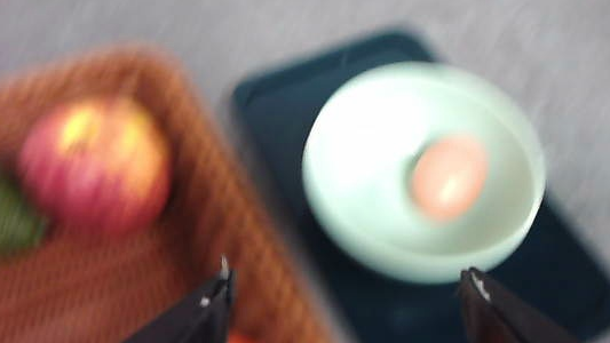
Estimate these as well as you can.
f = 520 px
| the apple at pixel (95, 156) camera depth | 10 in. |
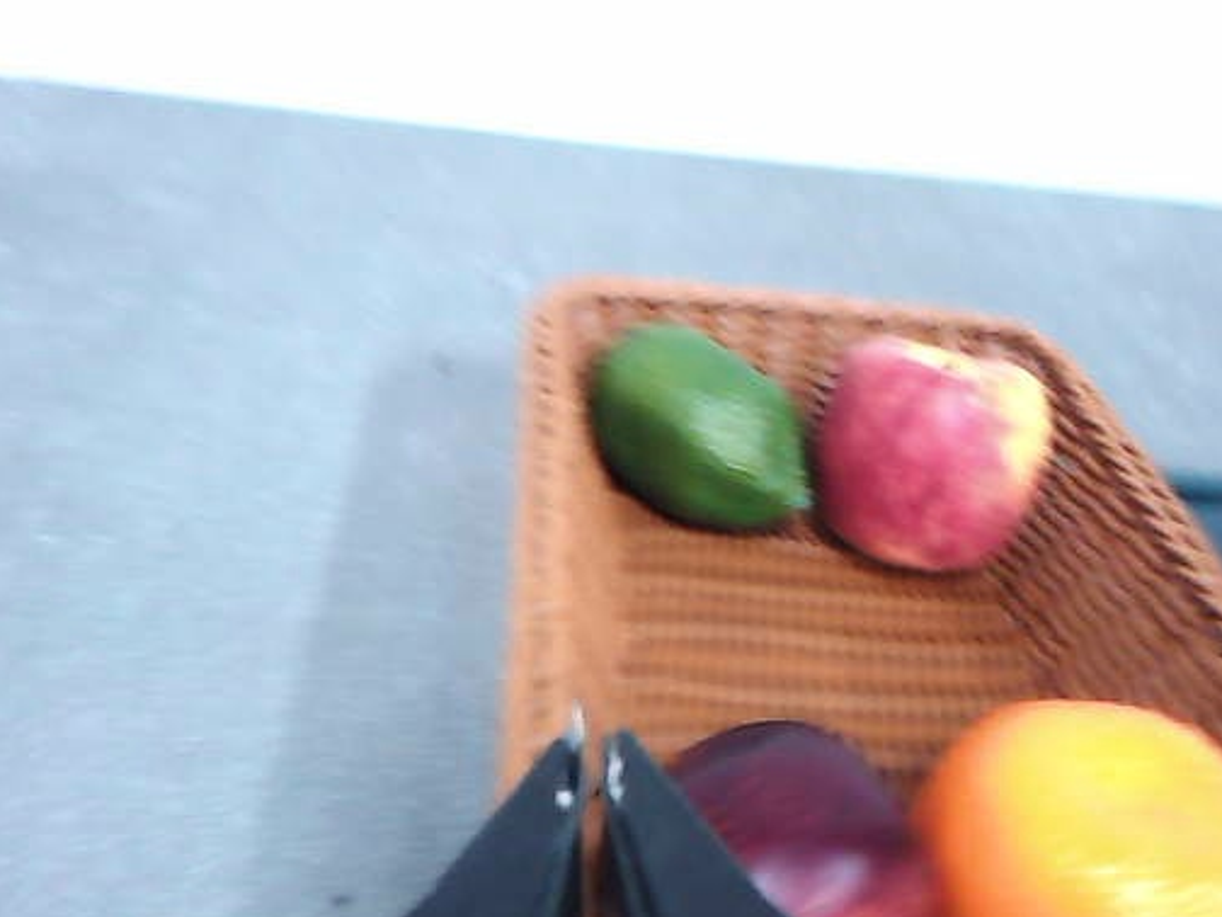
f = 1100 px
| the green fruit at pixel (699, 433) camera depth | 14 in. |
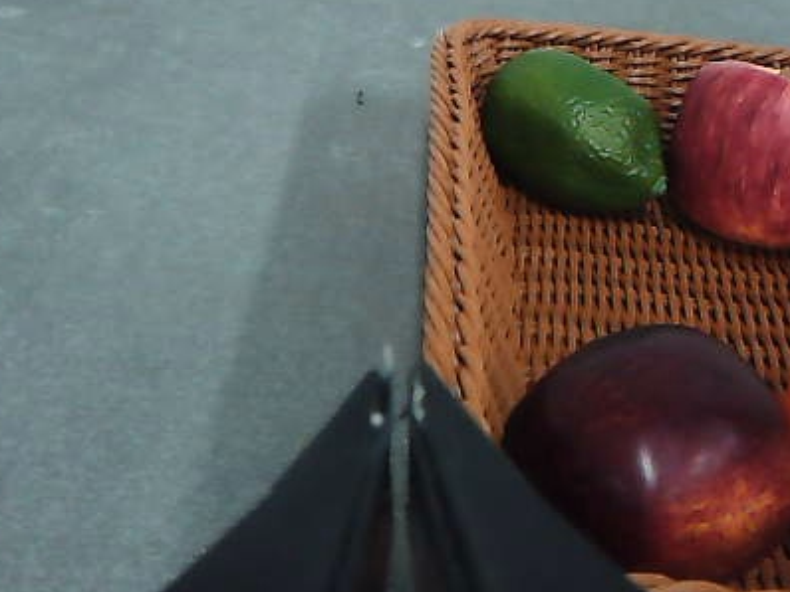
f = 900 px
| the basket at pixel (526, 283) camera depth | 13 in. |
